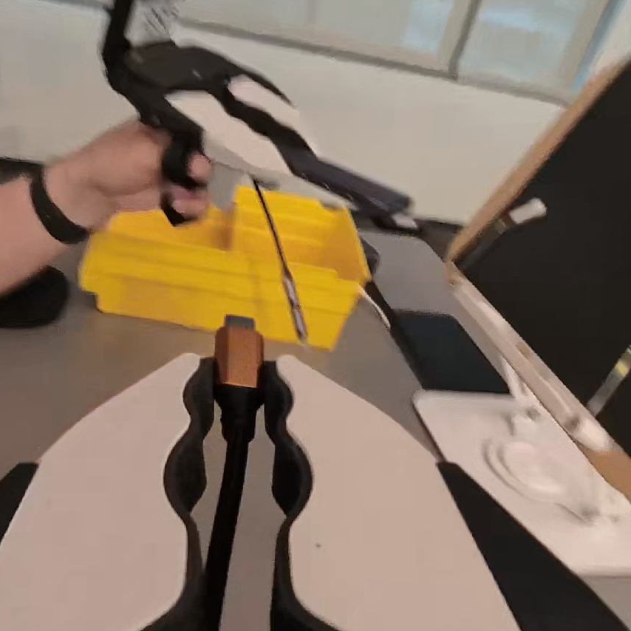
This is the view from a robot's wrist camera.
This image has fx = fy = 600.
> Camera distance of the surface at [383, 419]?
That's 4.2 inches.
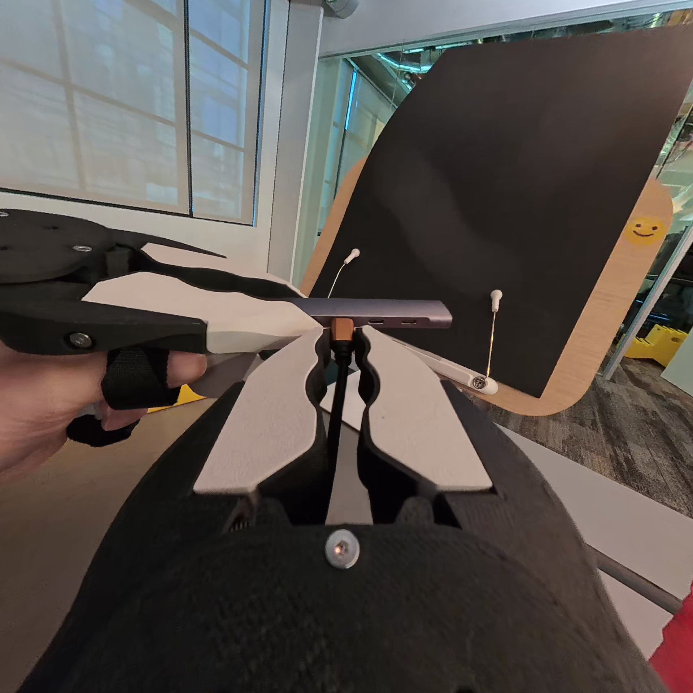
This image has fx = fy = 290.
> Camera distance of the surface at [364, 7]?
That's 97.5 inches.
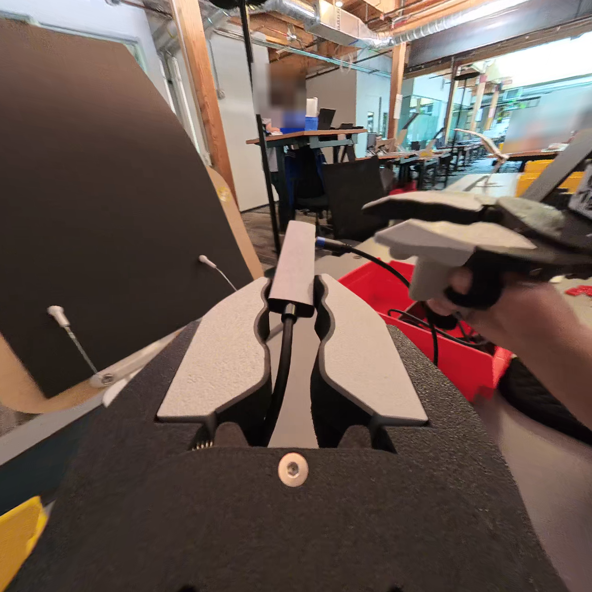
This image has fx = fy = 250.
> Camera distance of the surface at [299, 187]?
That's 118.5 inches.
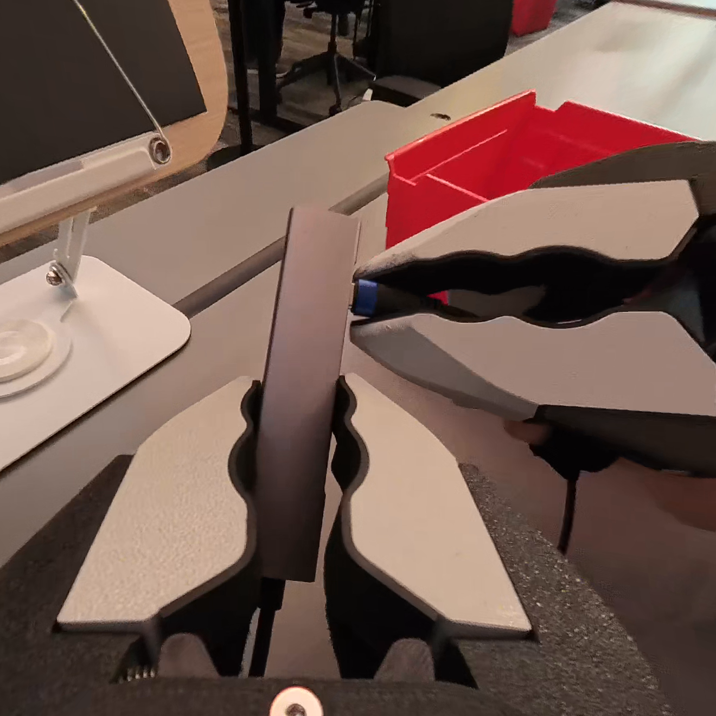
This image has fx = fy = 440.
> Camera distance of the surface at [518, 107]?
That's 17.7 inches.
